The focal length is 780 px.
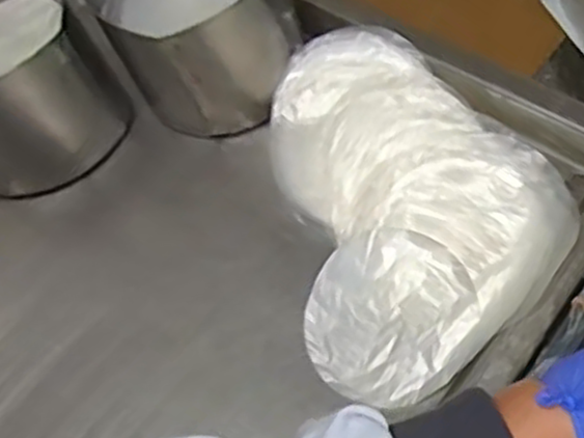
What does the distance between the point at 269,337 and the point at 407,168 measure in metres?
0.15

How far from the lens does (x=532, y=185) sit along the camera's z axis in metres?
0.54

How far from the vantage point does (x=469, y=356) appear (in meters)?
0.50

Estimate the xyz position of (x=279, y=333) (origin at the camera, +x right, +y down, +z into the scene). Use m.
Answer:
(-0.006, 0.082, 0.568)

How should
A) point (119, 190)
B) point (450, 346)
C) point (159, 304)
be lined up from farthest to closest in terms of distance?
point (119, 190) → point (159, 304) → point (450, 346)

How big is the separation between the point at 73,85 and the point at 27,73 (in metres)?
0.03

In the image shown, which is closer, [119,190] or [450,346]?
[450,346]

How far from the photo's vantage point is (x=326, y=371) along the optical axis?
54.4cm

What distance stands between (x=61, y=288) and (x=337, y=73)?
0.26m

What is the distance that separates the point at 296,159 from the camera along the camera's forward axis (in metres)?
0.60

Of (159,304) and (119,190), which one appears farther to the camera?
(119,190)

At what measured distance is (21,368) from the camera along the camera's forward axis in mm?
601

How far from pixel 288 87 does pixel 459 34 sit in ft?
4.80

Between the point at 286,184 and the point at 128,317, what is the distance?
0.15 m

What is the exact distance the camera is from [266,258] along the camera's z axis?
0.59 metres

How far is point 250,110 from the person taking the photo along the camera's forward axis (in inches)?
25.97

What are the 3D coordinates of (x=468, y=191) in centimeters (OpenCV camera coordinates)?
(12.4, -2.0, 54.4)

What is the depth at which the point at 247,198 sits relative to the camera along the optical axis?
2.009 ft

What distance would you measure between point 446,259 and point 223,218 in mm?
174

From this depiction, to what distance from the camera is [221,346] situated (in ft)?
1.89

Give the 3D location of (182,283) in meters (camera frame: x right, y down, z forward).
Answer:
(-0.074, 0.049, 0.603)

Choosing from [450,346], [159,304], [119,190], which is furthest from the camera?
[119,190]

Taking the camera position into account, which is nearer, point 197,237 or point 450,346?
point 450,346
